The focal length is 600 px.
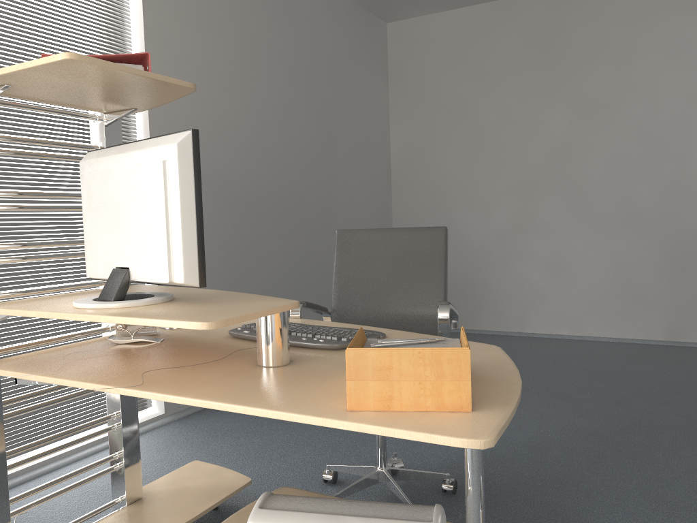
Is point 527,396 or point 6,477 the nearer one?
point 6,477

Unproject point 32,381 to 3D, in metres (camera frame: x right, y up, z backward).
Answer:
(-0.80, -0.30, -1.53)

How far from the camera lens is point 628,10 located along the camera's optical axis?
15.9 ft

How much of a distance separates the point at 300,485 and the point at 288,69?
303 cm

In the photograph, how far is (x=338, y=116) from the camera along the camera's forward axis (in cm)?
505

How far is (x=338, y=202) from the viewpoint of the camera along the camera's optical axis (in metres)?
5.05

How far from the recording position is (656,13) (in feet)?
15.6

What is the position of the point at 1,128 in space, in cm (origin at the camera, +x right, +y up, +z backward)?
(-150, 58, -261)

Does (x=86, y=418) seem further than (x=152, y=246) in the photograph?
Yes

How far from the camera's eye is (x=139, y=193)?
149 cm

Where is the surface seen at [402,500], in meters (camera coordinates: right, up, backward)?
(0.20, -0.86, -2.18)

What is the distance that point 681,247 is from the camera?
480 cm

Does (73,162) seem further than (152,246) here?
Yes

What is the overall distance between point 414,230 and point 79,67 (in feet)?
4.86

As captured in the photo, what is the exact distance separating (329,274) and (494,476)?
8.67ft

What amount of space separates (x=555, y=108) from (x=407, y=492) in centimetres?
389

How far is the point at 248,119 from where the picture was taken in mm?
3998

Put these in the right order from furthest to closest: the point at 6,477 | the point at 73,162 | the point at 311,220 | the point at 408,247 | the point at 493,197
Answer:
the point at 493,197, the point at 311,220, the point at 73,162, the point at 408,247, the point at 6,477

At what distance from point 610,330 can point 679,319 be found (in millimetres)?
528

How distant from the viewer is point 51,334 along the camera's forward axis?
2.83 metres

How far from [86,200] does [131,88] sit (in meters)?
0.33

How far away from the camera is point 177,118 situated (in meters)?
3.44

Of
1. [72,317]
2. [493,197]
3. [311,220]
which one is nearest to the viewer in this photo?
[72,317]
